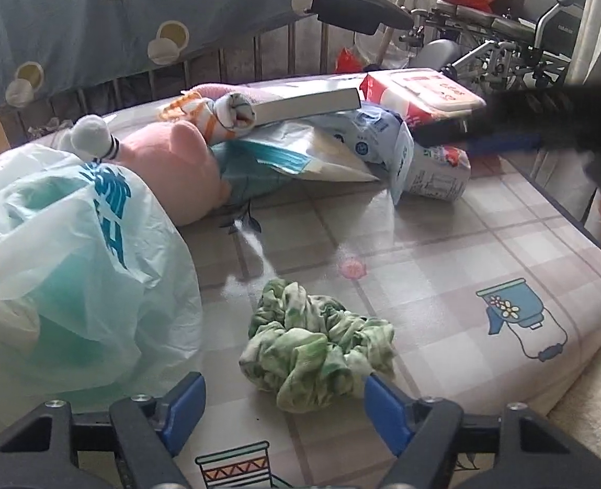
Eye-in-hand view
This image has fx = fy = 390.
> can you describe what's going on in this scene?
a gripper with blue-tipped fingers is reaching toward a green and white fabric scrunchie on a plaid-covered surface. a translucent plastic bag sits on the left, and a pile with a pink rounded item, packets and boxes is further back. behind that there's a grayish cloth with round designs and some metal equipment.
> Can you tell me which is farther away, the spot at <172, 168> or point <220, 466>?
the spot at <172, 168>
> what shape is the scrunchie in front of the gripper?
it's a puffy, crumpled ring with lots of gathered folds.
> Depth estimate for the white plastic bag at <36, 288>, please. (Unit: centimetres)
11.8 centimetres
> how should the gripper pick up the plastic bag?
pinch a loose fold and lift gently
